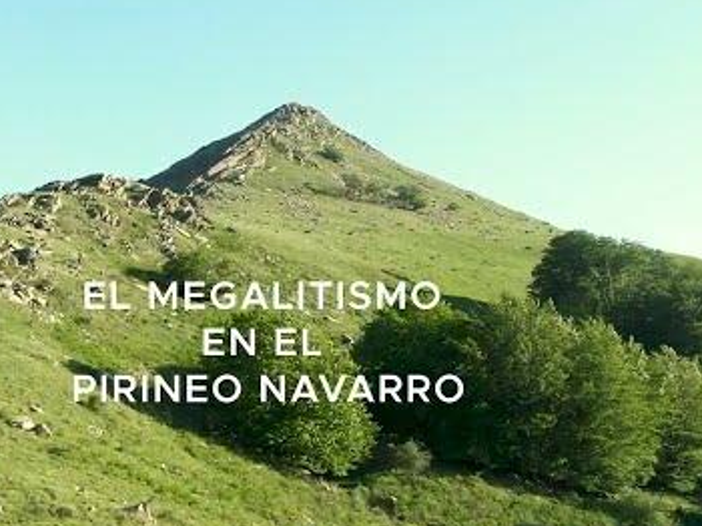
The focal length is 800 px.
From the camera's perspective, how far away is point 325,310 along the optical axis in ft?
257

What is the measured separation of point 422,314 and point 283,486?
22.0 m

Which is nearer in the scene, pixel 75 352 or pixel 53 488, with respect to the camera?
pixel 53 488

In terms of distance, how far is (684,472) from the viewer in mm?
57967

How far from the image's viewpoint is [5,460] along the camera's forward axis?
34.0 meters

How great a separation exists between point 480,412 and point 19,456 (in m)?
30.3

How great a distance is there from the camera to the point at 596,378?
56.0m

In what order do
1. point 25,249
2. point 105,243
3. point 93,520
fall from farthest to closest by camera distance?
point 105,243, point 25,249, point 93,520

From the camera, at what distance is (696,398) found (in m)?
61.1

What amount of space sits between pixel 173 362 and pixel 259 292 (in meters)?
20.2

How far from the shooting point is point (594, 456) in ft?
171

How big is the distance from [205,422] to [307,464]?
7556mm

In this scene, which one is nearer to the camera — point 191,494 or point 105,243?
point 191,494

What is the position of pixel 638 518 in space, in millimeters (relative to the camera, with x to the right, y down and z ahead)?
(16410, 14740, 47060)

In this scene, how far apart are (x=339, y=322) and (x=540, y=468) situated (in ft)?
91.9

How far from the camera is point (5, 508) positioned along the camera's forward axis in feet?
95.3

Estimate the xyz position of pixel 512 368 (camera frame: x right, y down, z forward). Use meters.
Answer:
(10.90, 7.24, 55.46)

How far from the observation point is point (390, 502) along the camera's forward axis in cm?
4655

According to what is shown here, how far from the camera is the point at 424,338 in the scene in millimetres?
60768

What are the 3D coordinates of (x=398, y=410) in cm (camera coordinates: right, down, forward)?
(327, 1049, 5666)

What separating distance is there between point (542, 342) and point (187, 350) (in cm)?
2627

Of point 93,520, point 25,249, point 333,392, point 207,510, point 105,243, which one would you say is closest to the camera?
point 93,520

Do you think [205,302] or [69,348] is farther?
[205,302]
